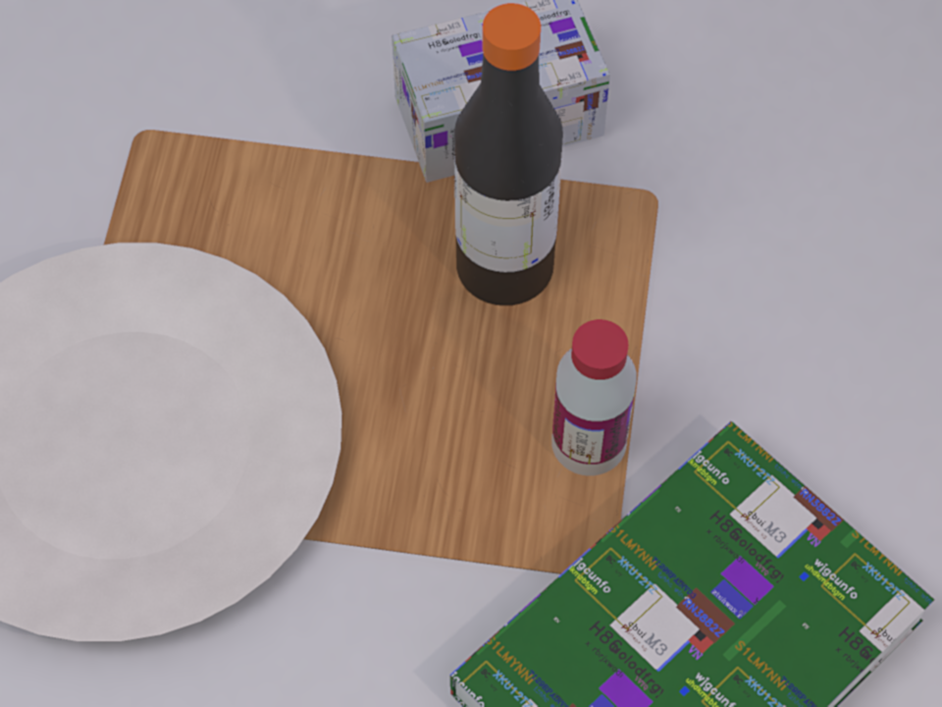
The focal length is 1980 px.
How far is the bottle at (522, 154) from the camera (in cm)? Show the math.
True size ≈ 5.9 cm
Opposite edges: (454, 154), (561, 154)
Size in pixels = 561 - 454 = 107 px
Depth = focal length × true size / size in pixels = 1980 × 5.9 / 107 = 109.2 cm
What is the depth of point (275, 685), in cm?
108.0
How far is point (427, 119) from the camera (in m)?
1.180
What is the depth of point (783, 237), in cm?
122.0
